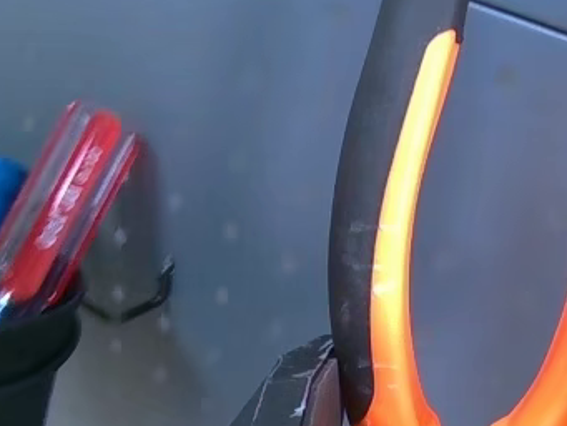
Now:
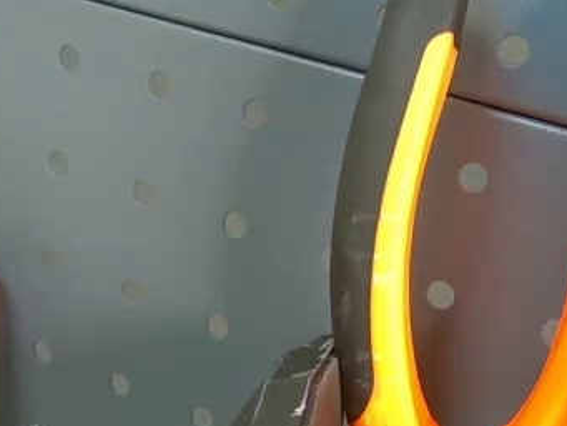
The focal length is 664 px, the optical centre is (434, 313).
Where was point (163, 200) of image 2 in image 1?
[267, 85]
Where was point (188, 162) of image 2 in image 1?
[287, 55]
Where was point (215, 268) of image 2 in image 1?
[303, 143]
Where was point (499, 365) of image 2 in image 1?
[513, 234]
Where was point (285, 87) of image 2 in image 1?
out of view
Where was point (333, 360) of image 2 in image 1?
on the gripper
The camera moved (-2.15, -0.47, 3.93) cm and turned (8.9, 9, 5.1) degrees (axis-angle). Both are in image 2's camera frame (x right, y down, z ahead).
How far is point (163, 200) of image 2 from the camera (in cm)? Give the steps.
Same point in image 1: (267, 85)
Lens distortion: small
Without the rotation = (267, 85) rotated by (-8.9, -9, -5.1) degrees = (144, 207)
Shift in x = 144 - 163 = -19 px
Pixels from centre = 144 - 434 = -290 px
Depth = (focal length * move right - pixels from centre * move ahead) / shift = (664 * (-2.15) - (-290) * 3.93) / (-19) = (-1427.6 - (-1139.7)) / (-19) = -287.9 / (-19) = 15.2 cm
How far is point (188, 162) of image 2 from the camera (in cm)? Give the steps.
Same point in image 1: (287, 55)
Lens distortion: small
Without the rotation = (287, 55) rotated by (-8.9, -9, -5.1) degrees = (164, 177)
Shift in x = 164 - 188 = -24 px
Pixels from centre = 164 - 434 = -270 px
Depth = (focal length * move right - pixels from centre * move ahead) / shift = (664 * (-2.15) - (-270) * 3.93) / (-24) = (-1427.6 - (-1061.1)) / (-24) = -366.5 / (-24) = 15.3 cm
